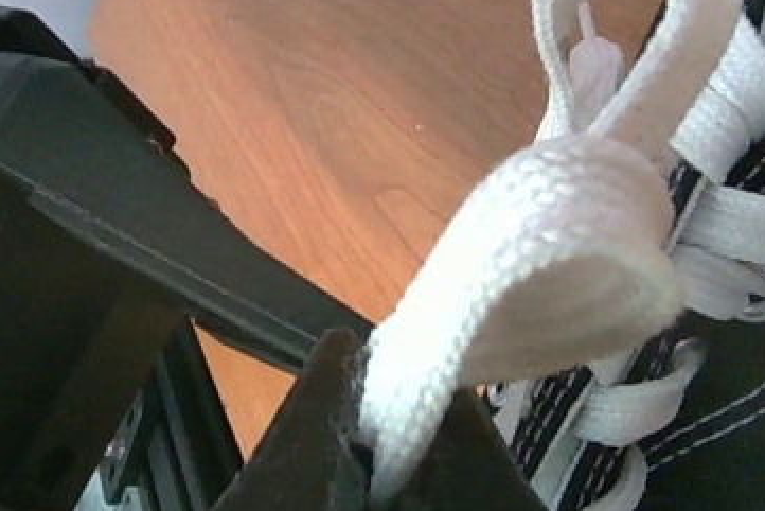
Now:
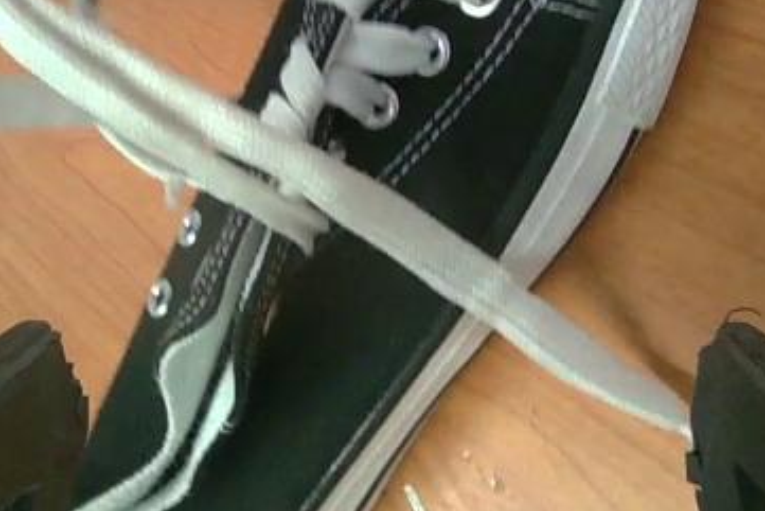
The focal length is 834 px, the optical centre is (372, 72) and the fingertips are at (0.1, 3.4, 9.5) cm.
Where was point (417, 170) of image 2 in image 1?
out of view
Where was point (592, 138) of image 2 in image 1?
out of view
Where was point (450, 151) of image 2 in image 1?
out of view
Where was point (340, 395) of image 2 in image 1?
out of view
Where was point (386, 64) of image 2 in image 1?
out of view
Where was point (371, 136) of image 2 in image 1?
[744, 333]
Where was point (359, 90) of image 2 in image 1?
[724, 281]
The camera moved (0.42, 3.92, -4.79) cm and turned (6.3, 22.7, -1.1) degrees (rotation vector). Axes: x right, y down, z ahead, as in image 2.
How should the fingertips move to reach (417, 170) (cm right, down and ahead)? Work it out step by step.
Match in image 1: out of view, so can't triangulate
Estimated depth: about 17.1 cm
Right of the camera = (x - centre x) * depth / focal length = (417 - 372) * 17.1 / 834 = 0.9 cm
Down from the camera = (y - centre y) * depth / focal length = (170 - 72) * 17.1 / 834 = 2.0 cm
Offset = (right, down, depth) - fingertips = (0.9, 2.0, 17.1) - (0.1, 3.4, 9.5) = (0.8, -1.4, 7.6) cm
Between the fingers? no
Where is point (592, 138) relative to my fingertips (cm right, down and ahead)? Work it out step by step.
Match in image 1: out of view, so can't triangulate
Estimated depth: about 15.8 cm
Right of the camera = (x - centre x) * depth / focal length = (592 - 372) * 15.8 / 834 = 4.2 cm
Down from the camera = (y - centre y) * depth / focal length = (138 - 72) * 15.8 / 834 = 1.3 cm
Offset = (right, down, depth) - fingertips = (4.2, 1.3, 15.8) - (0.1, 3.4, 9.5) = (4.1, -2.1, 6.3) cm
Between the fingers? no
